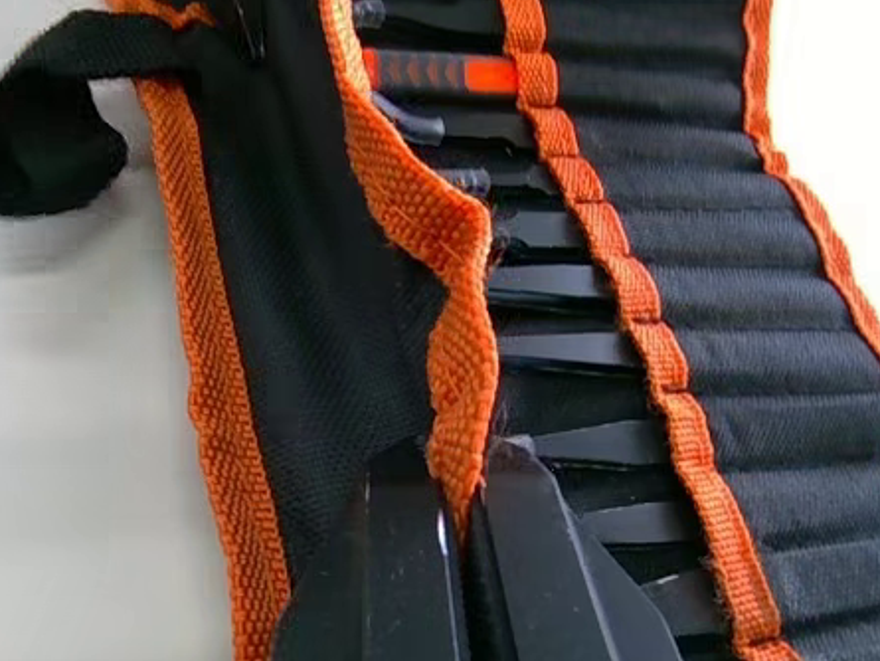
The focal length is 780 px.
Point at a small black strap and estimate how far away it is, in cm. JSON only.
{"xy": [48, 155], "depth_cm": 12.8}
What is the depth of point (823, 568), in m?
0.125
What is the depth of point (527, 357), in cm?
13.5
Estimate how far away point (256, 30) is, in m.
0.144
